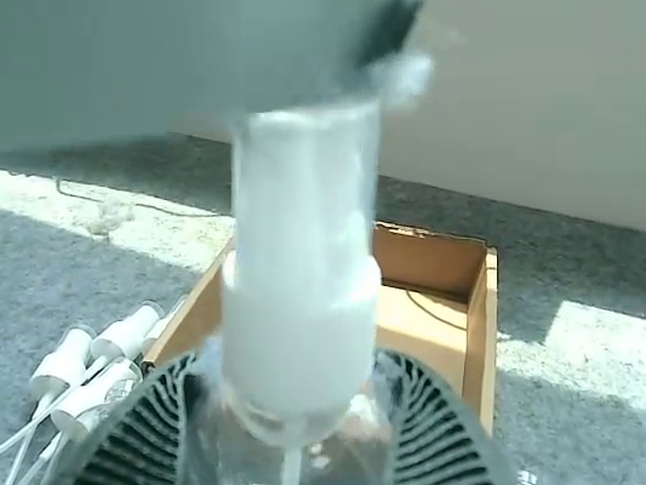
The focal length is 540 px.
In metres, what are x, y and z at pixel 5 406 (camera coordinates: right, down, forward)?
(-0.157, 0.081, 0.269)

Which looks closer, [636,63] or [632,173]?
[636,63]

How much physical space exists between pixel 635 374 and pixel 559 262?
0.10 meters

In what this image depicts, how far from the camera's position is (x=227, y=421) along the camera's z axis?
3.97 inches

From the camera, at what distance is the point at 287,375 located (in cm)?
9.3

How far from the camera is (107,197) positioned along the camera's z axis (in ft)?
1.44

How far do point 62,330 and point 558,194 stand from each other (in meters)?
0.38

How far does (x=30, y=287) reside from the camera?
34.3 centimetres

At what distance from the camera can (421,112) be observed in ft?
1.48

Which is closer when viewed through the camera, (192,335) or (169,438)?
(169,438)

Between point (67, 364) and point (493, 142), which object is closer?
point (67, 364)

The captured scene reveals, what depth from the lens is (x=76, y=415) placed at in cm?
24.3

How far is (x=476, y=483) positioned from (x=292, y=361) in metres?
0.03

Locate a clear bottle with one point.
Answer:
(280, 468)

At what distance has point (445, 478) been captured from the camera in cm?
8.5

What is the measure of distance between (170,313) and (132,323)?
0.111 feet

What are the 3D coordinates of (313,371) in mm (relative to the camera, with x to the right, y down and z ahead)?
(-2, 22, 94)

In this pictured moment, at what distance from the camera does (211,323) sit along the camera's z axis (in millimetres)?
290
